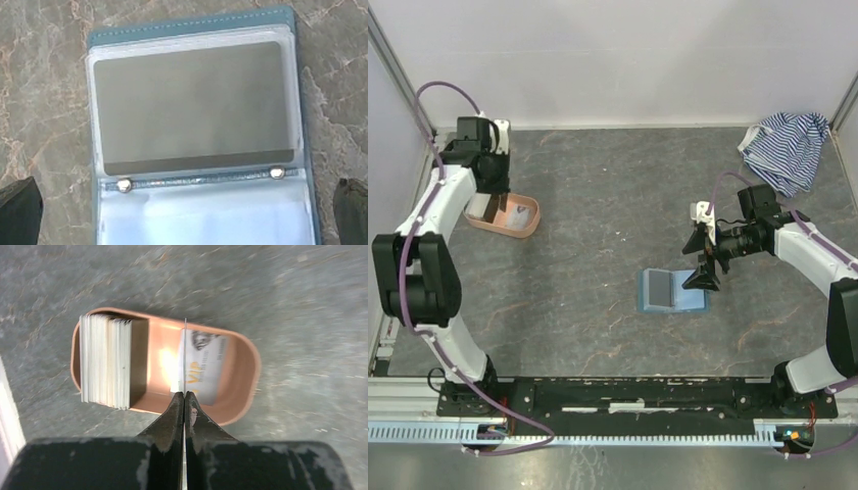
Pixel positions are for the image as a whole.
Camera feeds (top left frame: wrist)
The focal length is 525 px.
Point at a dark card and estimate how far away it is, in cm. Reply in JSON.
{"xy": [189, 106], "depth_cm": 23.4}
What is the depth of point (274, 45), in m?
0.231
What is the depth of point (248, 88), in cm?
23.1
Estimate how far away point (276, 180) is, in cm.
23.4
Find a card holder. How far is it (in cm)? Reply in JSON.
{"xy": [201, 189], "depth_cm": 23.9}
